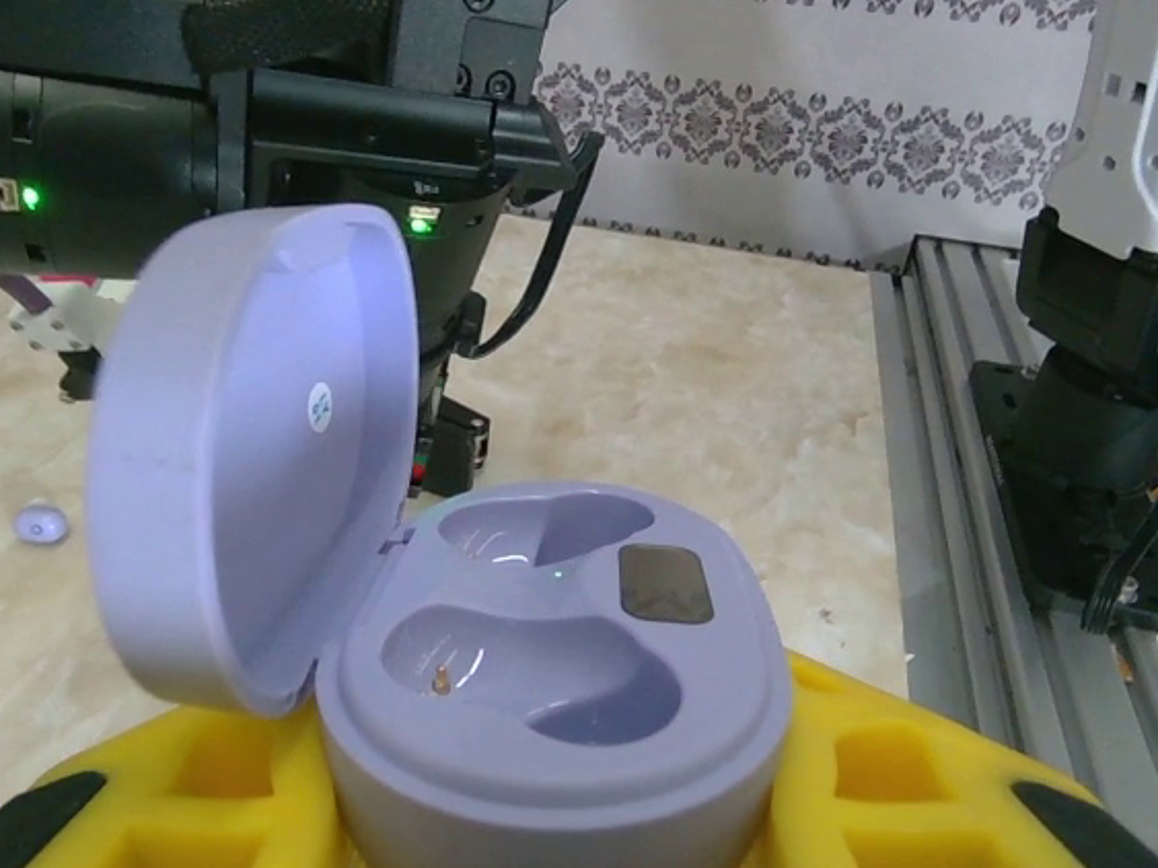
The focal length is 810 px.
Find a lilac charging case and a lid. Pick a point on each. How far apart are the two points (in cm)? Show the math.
Lilac charging case: at (562, 679), depth ≈ 7.5 cm
Lid: at (254, 453), depth ≈ 6.8 cm
Difference across the image ≈ 3.4 cm
Depth difference = 7.5 - 6.8 = 0.7 cm
Total distance = sqrt(difference across the image^2 + depth difference^2) = sqrt(3.4^2 + 0.7^2) = 3.5 cm
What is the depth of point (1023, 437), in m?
0.415
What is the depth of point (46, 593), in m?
0.332
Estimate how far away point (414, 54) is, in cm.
17.2
